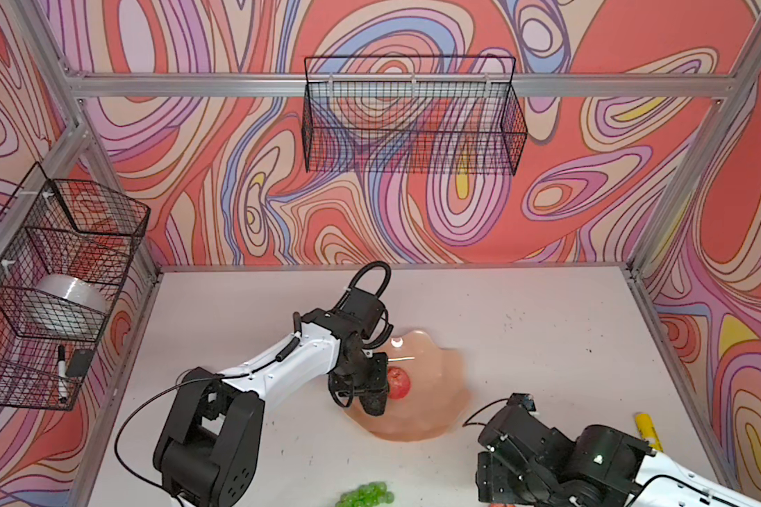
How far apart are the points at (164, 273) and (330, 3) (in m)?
0.725
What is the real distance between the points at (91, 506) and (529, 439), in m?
0.752
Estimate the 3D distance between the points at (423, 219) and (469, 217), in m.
0.108
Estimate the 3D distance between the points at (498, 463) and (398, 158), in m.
0.671
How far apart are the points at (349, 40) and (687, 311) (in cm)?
88.5
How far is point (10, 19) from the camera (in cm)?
79.5
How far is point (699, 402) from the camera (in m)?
1.063
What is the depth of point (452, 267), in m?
1.276
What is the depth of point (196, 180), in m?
1.087
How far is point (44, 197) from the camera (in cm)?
81.3
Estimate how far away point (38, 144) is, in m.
0.858
